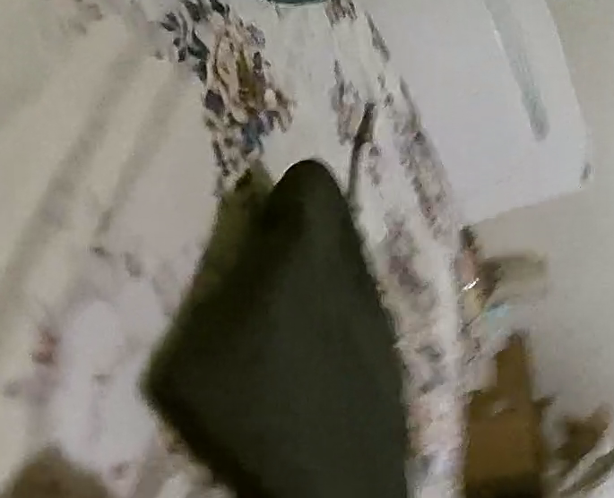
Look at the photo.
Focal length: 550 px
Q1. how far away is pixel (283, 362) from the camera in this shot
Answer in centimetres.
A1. 32.6

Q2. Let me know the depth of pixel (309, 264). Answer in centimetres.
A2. 38.8

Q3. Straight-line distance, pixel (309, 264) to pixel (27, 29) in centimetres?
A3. 23.9

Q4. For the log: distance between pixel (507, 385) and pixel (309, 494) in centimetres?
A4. 166.1

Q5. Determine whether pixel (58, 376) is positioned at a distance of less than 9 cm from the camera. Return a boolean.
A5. False

